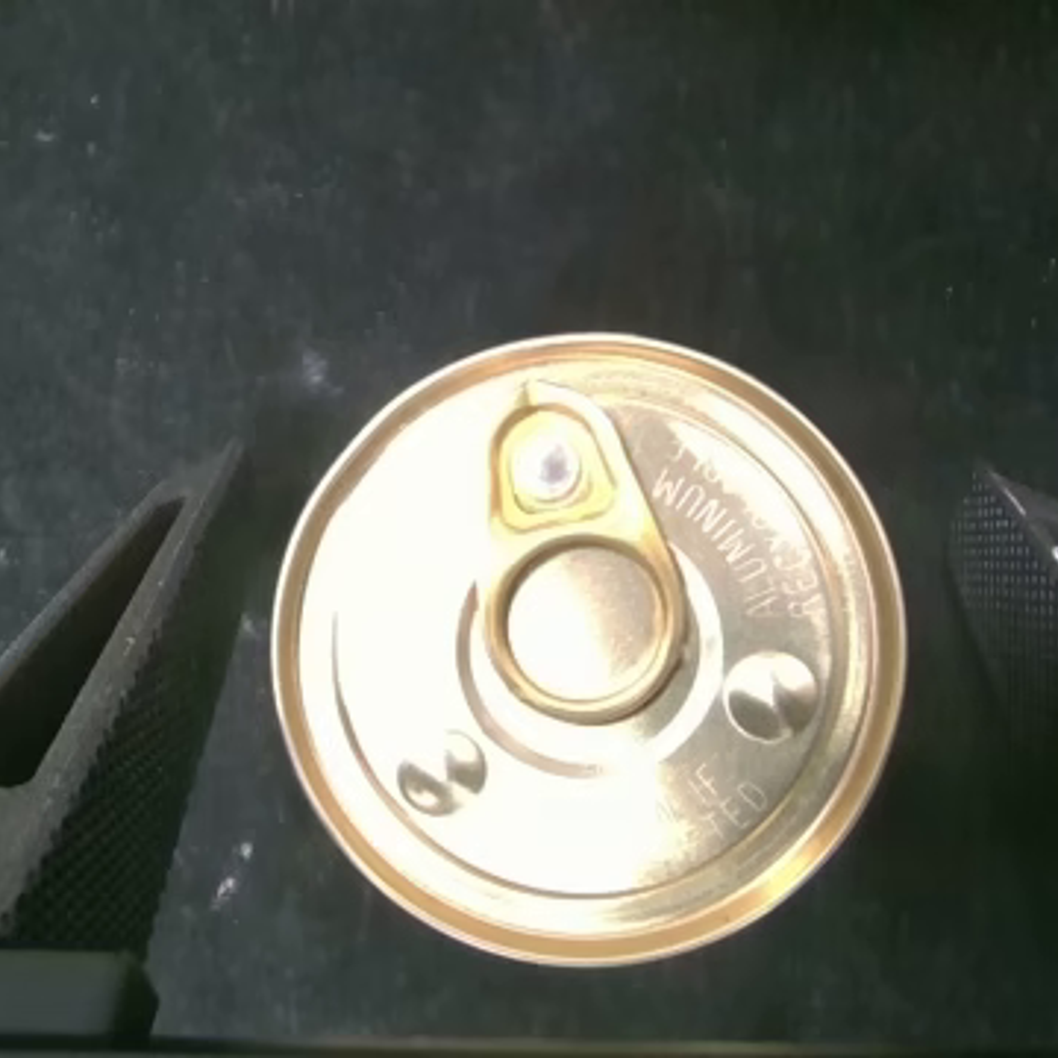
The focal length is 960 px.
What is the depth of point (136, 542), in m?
0.107
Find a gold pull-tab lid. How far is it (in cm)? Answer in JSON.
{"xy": [580, 583], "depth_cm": 9.9}
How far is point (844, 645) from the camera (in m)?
0.100
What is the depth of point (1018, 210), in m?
0.131
